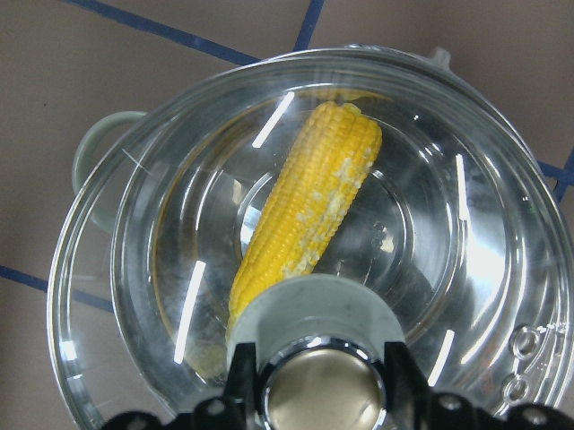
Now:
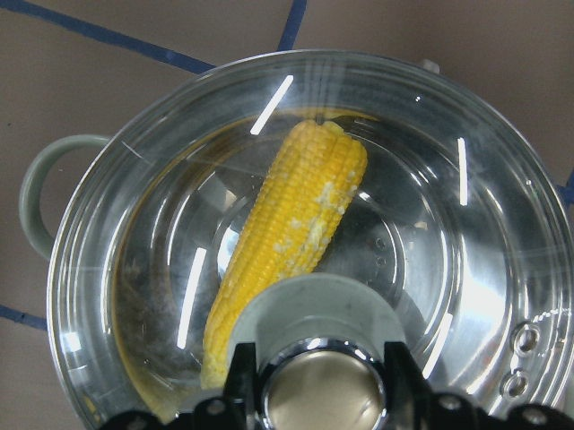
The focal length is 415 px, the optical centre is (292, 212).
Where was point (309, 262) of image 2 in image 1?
[328, 231]
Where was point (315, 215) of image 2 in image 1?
[334, 188]
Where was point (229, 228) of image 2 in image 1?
[252, 202]
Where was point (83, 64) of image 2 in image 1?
[116, 49]
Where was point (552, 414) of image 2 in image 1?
on the gripper
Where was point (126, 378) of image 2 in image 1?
[164, 330]
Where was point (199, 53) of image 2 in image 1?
[225, 39]
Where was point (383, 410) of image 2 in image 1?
moved
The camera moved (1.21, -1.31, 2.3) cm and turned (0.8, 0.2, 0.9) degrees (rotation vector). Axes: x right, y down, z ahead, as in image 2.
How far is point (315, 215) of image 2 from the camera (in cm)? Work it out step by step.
In image 1: (334, 188)
Lens distortion: small
With the camera's turn undone = (334, 188) rotated by (-0.8, -0.2, -0.9) degrees = (332, 193)
Shift in y = 193 - 215 = -22 px
Pixels from centre = 193 - 212 = -19 px
Depth = (focal length * move down - pixels from centre * move ahead) / shift = (415 * (-1.31) - (-19) * 2.3) / (-22) = (-543.65 - (-43.7)) / (-22) = -499.95 / (-22) = 22.7 cm
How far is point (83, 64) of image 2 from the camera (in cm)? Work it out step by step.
In image 1: (116, 49)
Lens distortion: small
With the camera's turn undone = (116, 49) rotated by (-0.8, -0.2, -0.9) degrees = (113, 58)
Shift in x = 113 - 83 = 30 px
Pixels from centre = 113 - 292 = -179 px
Depth = (focal length * move right - pixels from centre * move ahead) / shift = (415 * 1.21 - (-179) * 2.3) / 30 = (502.15 - (-411.7)) / 30 = 913.85 / 30 = 30.5 cm
